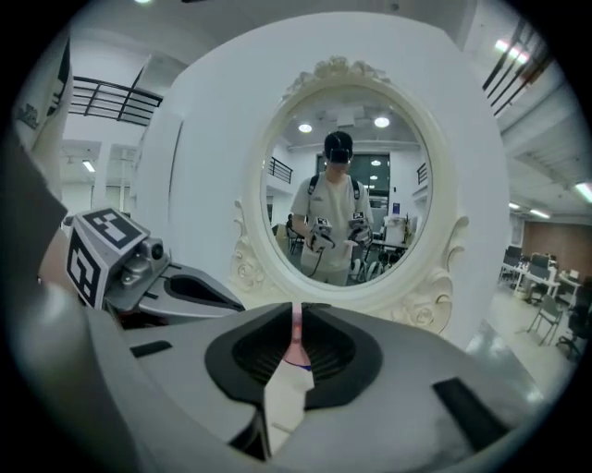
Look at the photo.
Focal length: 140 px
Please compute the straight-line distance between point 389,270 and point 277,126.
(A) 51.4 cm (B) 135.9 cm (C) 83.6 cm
(A)

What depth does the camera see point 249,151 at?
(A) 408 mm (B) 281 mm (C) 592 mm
(A)

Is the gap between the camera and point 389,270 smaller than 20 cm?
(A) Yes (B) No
(B)

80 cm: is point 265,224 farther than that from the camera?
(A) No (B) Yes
(A)

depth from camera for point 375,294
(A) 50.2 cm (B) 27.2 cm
(B)

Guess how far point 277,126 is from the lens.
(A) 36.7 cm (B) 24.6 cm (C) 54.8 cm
(A)

